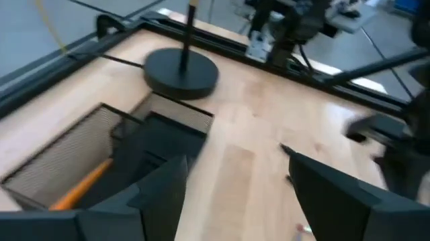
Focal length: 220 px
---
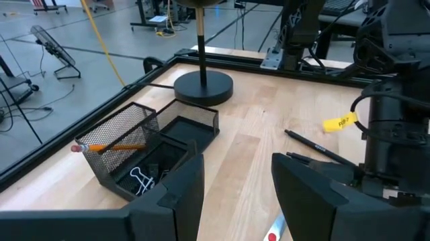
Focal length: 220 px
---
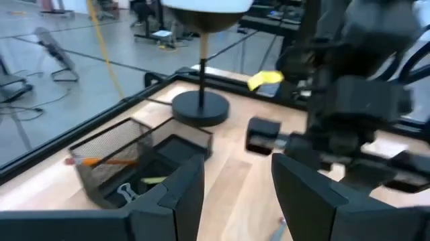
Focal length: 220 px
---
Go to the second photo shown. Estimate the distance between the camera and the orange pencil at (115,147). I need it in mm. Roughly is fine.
302 millimetres.
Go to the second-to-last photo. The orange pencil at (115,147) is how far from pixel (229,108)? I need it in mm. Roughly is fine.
274 millimetres.
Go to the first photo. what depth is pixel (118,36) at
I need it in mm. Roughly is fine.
479 millimetres.
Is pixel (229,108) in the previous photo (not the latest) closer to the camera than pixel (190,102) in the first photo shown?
No.
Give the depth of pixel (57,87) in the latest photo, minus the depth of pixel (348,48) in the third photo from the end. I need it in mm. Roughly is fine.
-882 millimetres.
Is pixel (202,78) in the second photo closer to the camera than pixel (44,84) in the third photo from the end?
No.
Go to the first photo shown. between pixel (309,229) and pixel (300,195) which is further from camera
Pixel (309,229).
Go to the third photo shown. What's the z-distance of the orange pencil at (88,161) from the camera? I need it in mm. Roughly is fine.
261 millimetres.
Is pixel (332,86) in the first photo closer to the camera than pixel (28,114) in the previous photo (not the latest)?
Yes.
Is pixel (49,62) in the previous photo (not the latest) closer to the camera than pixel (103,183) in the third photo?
No.
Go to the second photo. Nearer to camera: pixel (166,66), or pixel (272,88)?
Pixel (272,88).
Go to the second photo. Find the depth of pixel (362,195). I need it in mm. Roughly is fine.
63 millimetres.
